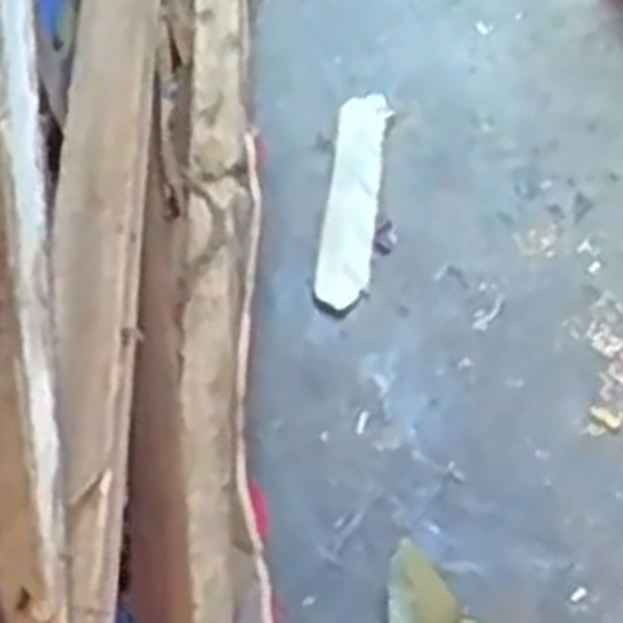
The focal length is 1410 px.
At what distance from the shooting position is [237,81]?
168.3 centimetres

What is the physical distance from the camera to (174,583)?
1200 millimetres

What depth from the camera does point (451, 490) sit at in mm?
1548

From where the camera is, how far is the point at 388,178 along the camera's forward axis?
173.6 centimetres

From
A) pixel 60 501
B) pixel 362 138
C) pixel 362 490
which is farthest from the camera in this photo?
pixel 362 138

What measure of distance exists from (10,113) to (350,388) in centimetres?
74.3

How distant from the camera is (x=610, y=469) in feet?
5.12

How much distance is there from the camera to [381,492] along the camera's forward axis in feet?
5.08

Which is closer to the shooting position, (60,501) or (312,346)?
(60,501)

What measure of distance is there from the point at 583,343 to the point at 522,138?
0.979 ft

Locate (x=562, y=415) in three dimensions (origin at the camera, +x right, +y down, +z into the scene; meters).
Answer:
(0.288, 0.120, 1.601)

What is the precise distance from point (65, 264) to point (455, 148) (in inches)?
32.92

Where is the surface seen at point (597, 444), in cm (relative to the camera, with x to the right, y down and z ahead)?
(32.3, 15.1, 157.7)

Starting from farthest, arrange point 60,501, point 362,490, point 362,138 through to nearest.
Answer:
point 362,138 → point 362,490 → point 60,501

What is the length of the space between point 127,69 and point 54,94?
6.4 cm

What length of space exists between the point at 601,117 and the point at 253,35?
45.7cm

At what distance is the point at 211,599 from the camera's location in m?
1.33

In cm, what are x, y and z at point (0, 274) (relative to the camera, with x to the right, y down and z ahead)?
(-19.2, -2.4, 90.6)

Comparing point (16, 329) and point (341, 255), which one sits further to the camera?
point (341, 255)

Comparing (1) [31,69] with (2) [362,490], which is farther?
(2) [362,490]

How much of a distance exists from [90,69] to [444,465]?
2.077 feet

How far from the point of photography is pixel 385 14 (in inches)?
71.78

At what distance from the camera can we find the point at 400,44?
1.80m
